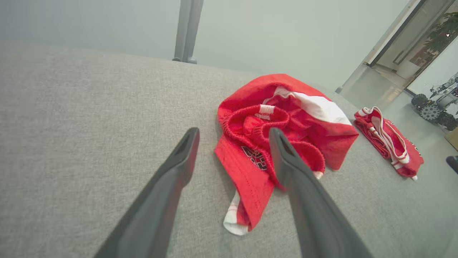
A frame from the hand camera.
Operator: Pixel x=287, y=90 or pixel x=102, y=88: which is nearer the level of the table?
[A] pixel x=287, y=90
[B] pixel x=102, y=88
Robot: [B] pixel x=102, y=88
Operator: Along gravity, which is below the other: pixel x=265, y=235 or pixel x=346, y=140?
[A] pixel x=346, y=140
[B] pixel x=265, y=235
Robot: [B] pixel x=265, y=235
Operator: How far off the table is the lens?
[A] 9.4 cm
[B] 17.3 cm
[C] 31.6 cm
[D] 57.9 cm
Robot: [B] 17.3 cm
